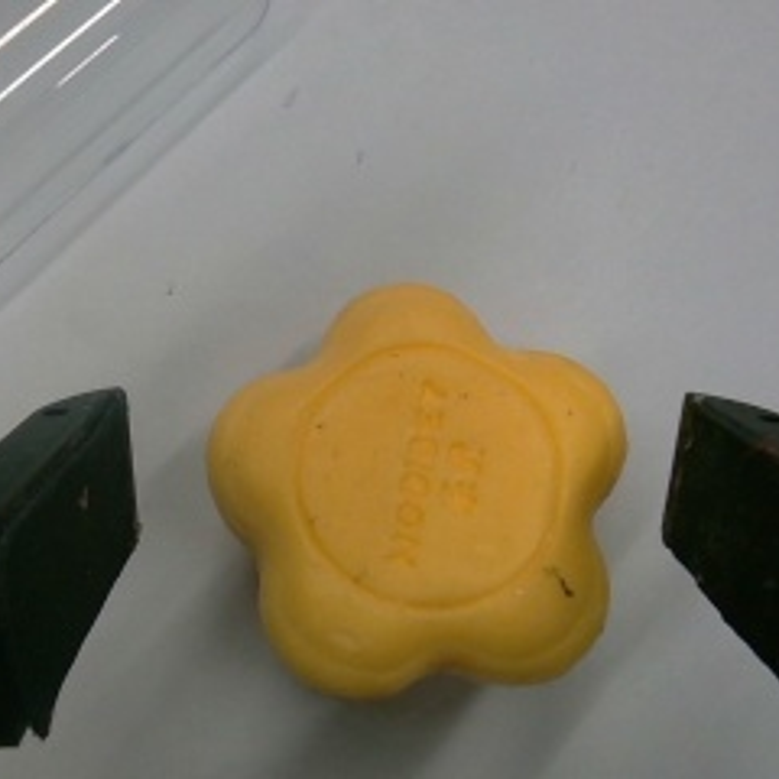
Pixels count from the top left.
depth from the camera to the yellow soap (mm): 100
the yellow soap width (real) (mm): 60
